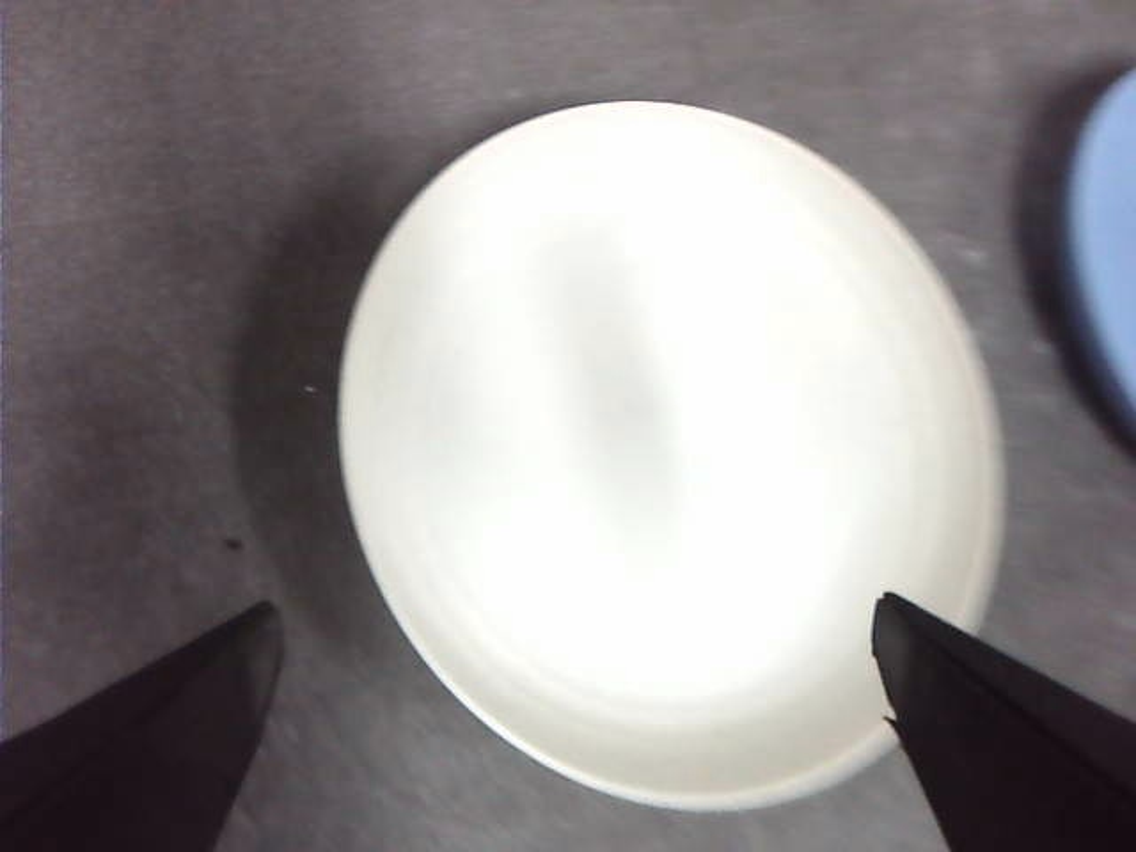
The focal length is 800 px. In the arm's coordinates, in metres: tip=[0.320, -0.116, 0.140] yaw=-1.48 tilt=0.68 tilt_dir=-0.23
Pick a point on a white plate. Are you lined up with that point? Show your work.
White plate: at (668, 412)
Spot straight below the gripper: (493, 639)
Error right in the picture ≈ 0.055 m
Error up in the picture ≈ 0.070 m
Picture right, in the arm's axes = (cos(yaw), sin(yaw)) = (cos(-1.48), sin(-1.48)) = (0.091, -0.996)
Picture up, in the arm's axes = (-sin(yaw), cos(yaw)) = (0.996, 0.091)
Move = error right × picture right + error up × picture up = 0.055 × (0.091, -0.996) + 0.070 × (0.996, 0.091) = (0.075, -0.048) m
Target = tip + move = (0.320, -0.116) + (0.075, -0.048) = (0.395, -0.164) m
Distance to move = √(0.075² + (-0.048)²) = 0.089 m
Lined up (within 0.02 m)? 0.089 ≥ 0.02, so no
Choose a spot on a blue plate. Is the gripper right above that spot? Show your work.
Blue plate: at (1103, 185)
Spot straight below the gripper: (493, 639)
Error right in the picture ≈ 0.236 m
Error up in the picture ≈ 0.171 m
Picture right, in the arm's axes = (cos(yaw), sin(yaw)) = (cos(-1.48), sin(-1.48)) = (0.091, -0.996)
Picture up, in the arm's axes = (-sin(yaw), cos(yaw)) = (0.996, 0.091)
Move = error right × picture right + error up × picture up = 0.236 × (0.091, -0.996) + 0.171 × (0.996, 0.091) = (0.192, -0.219) m
Target = tip + move = (0.320, -0.116) + (0.192, -0.219) = (0.512, -0.335) m
Distance to move = √(0.192² + (-0.219)²) = 0.291 m
Lined up (within 0.02 m)? 0.291 ≥ 0.02, so no
